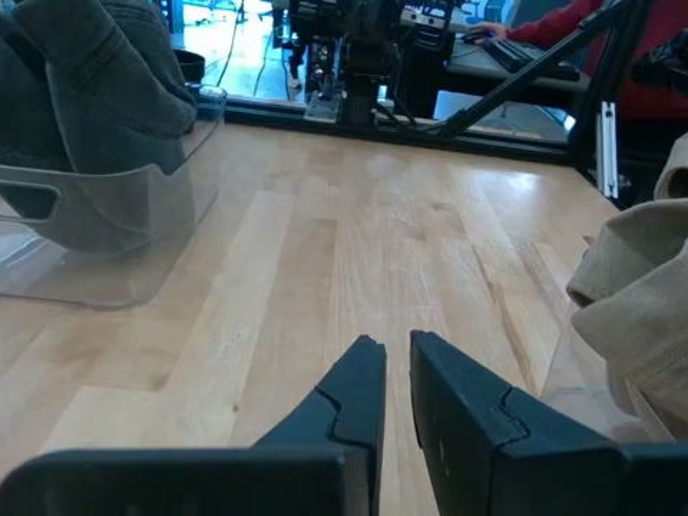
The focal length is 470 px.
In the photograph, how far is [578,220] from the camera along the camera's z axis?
56.9 cm

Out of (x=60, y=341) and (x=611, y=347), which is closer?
(x=611, y=347)

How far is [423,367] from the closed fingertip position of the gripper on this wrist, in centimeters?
1.9

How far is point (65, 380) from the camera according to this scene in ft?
0.90

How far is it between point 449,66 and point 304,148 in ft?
1.92

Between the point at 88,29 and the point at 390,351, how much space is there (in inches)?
11.43

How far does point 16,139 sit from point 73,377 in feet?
0.55

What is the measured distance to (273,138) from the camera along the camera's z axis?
68.0 cm

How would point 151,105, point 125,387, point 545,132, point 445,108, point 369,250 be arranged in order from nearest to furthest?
point 125,387 < point 151,105 < point 369,250 < point 545,132 < point 445,108

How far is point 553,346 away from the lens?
35.5cm

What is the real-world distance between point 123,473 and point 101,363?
29.0 centimetres

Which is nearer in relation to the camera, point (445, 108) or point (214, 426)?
point (214, 426)

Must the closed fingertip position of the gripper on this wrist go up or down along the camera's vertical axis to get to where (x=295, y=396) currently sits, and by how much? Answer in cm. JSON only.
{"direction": "down", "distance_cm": 6.5}

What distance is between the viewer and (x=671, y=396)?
16.3 cm

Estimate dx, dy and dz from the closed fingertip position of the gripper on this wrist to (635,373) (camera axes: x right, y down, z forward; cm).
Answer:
(9.8, 2.3, 6.2)

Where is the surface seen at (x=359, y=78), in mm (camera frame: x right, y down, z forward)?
(23, -274, 709)

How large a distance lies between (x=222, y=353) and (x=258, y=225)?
0.588 ft

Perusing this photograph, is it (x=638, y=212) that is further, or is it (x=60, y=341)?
(x=60, y=341)

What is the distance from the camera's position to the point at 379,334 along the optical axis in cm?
34.3

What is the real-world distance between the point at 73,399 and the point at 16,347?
63mm

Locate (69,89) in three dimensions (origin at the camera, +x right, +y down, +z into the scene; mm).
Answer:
(-182, -112, 308)

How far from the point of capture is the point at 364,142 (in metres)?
0.72

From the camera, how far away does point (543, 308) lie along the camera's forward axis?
395 millimetres

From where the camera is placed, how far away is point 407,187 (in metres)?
0.59

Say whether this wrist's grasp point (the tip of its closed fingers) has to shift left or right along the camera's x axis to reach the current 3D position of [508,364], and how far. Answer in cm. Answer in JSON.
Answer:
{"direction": "right", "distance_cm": 10.6}

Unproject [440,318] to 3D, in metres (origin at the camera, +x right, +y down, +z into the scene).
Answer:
(0.077, 0.048, 0.367)

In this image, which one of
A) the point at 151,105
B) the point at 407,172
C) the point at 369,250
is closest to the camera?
the point at 151,105
